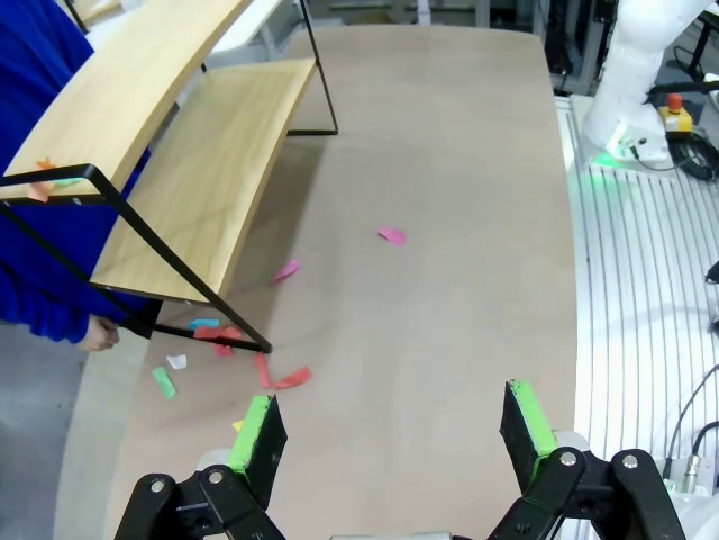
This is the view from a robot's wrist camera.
What's the distance to point (521, 466) from the camera position (centimeters)? Answer in JSON. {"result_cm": 10.9}
Give me the depth of point (294, 52). (in centimeters) Answer in JSON. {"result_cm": 85.7}
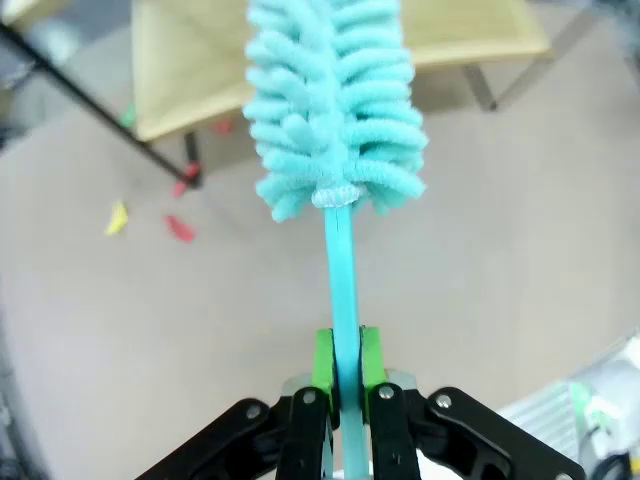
What's the distance to point (525, 164) from the camera position (centimeters)? Answer in JSON. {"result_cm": 43.8}
Give me the depth of point (210, 32). (in centimeters) Answer in JSON. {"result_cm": 28.0}
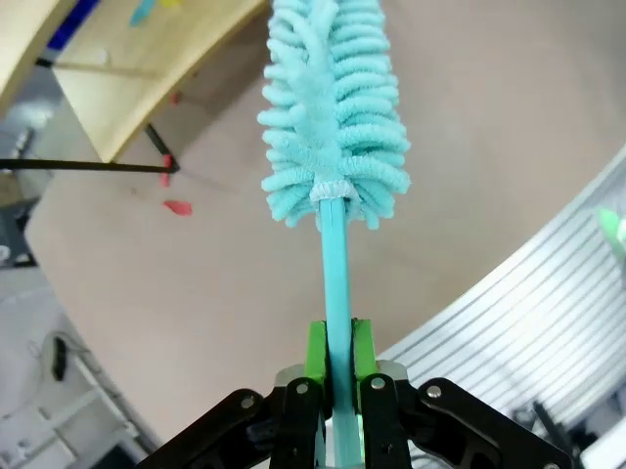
What's the distance to point (307, 273) from the camera position (centimeters)? Answer in JSON. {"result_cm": 48.6}
Give me the depth of point (548, 384). (in centimeters) Answer in JSON. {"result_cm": 58.3}
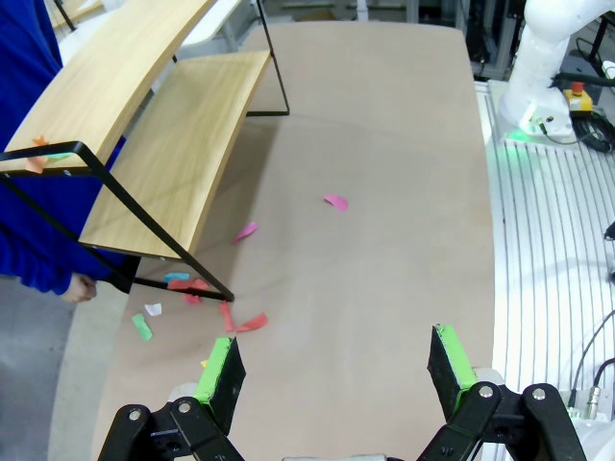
What's the distance to point (565, 388) from the camera position (centimeters)? Answer in JSON. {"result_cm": 48.6}
Give me the depth of point (576, 397). (in centimeters) Answer in JSON. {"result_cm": 44.7}
